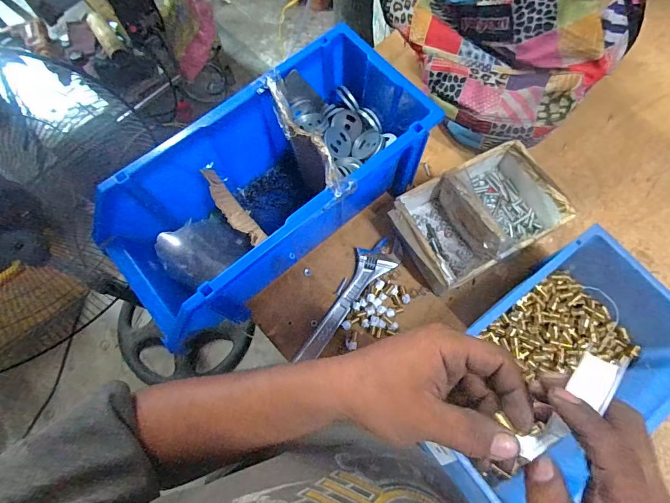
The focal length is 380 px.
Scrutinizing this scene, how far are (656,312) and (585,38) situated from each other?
35.6cm

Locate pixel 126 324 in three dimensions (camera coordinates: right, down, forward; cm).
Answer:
(-73.4, 25.8, 134.4)

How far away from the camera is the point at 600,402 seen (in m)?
0.212

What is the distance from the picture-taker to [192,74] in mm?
1457

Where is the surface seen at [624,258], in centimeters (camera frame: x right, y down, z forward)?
(35.5, 0.8, 46.7)

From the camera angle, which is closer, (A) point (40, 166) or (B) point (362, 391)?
(B) point (362, 391)

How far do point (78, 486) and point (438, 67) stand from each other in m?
0.629

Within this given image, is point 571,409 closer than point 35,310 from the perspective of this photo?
Yes

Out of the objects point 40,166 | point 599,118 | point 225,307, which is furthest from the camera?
point 40,166

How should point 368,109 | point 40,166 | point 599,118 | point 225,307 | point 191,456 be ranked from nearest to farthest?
1. point 191,456
2. point 225,307
3. point 368,109
4. point 599,118
5. point 40,166

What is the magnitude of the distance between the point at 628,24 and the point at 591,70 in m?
0.064

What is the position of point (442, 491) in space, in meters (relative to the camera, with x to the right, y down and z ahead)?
(0.090, 0.201, 0.318)

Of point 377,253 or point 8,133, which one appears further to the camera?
point 8,133

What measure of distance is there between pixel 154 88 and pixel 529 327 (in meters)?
1.547

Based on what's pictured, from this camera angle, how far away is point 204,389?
31.2cm

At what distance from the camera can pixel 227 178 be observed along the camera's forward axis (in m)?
0.597

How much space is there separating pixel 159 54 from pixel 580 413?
1.746 meters

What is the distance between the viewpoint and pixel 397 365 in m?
0.241

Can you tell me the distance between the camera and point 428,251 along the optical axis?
20.68 inches

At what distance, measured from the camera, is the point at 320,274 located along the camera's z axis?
23.48 inches

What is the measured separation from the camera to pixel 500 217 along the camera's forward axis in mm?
613

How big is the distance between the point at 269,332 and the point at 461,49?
0.510m

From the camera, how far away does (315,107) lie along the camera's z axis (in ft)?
2.009
